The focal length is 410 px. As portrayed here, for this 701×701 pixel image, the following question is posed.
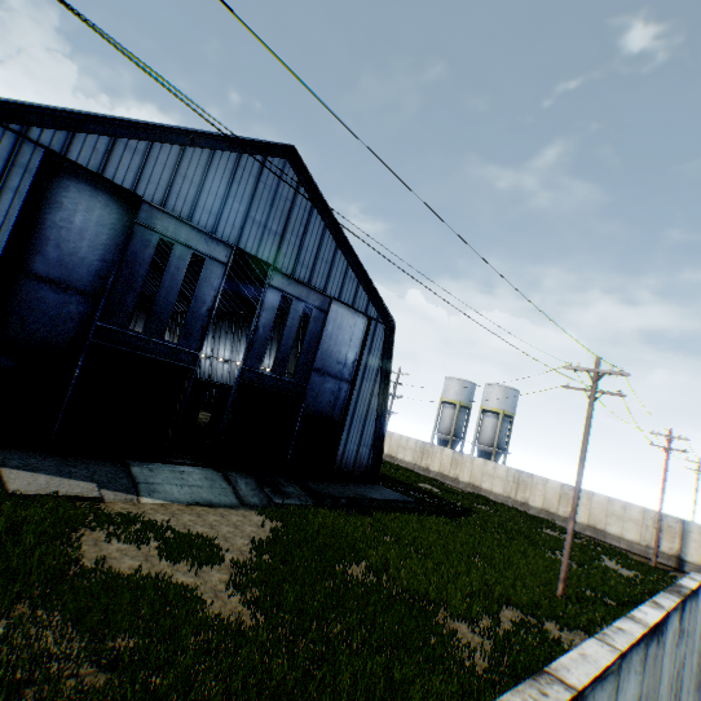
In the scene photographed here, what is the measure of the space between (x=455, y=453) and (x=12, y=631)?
144 feet

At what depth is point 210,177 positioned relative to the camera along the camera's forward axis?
18639 millimetres

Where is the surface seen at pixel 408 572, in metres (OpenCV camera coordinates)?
(1.95, 7.59, 14.70)

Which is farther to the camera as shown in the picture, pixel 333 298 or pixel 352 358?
pixel 352 358

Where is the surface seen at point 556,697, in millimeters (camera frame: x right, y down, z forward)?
(1214, 2047, 2608)

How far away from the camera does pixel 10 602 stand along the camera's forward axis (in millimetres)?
7248

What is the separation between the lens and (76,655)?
6767 mm

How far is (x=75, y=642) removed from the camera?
23.7 feet

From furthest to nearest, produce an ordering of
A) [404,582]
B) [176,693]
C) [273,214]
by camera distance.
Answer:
1. [273,214]
2. [404,582]
3. [176,693]

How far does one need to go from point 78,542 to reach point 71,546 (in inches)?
18.4

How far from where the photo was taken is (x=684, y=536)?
33.2 m

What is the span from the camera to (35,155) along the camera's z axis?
14.0m

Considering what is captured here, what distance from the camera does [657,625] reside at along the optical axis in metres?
4.87

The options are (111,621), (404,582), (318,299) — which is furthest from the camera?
(318,299)

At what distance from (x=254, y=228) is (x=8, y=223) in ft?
32.8

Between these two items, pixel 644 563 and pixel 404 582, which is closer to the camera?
pixel 404 582

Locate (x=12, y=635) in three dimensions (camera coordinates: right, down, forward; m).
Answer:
(-5.54, 4.65, 6.70)

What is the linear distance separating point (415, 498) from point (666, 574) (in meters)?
16.4

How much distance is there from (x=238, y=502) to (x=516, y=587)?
11282mm

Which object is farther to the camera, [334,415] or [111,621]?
[334,415]

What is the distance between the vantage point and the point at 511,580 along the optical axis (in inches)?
669

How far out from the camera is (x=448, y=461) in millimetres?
47182

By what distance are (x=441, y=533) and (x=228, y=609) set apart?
14.7 meters
